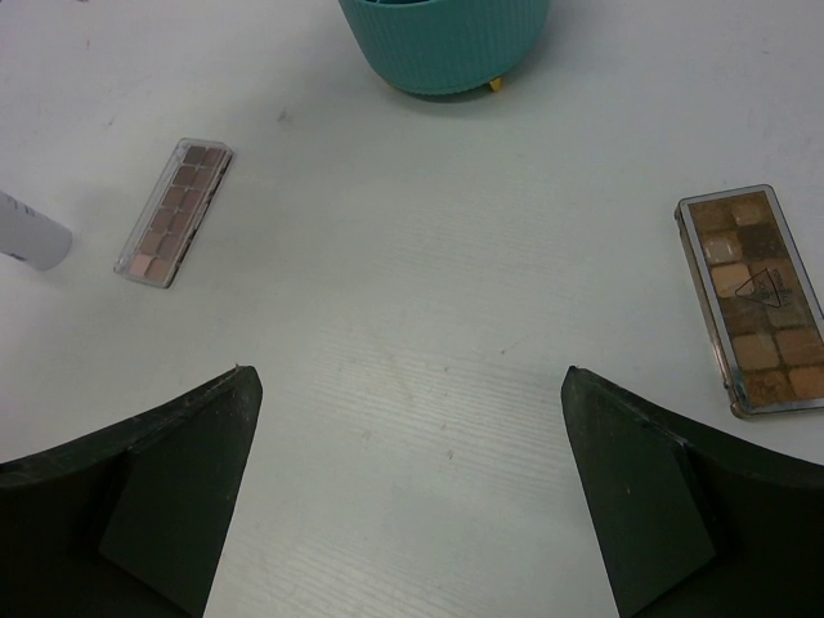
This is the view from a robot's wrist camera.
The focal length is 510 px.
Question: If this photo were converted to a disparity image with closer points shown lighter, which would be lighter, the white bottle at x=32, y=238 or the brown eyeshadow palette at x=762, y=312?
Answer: the brown eyeshadow palette

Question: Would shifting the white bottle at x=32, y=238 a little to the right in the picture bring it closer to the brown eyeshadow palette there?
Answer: yes

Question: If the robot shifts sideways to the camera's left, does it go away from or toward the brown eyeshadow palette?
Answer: away from

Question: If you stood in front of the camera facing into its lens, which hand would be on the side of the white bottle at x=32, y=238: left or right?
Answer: right

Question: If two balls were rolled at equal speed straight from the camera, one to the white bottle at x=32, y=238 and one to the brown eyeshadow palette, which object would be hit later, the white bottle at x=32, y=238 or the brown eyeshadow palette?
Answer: the white bottle

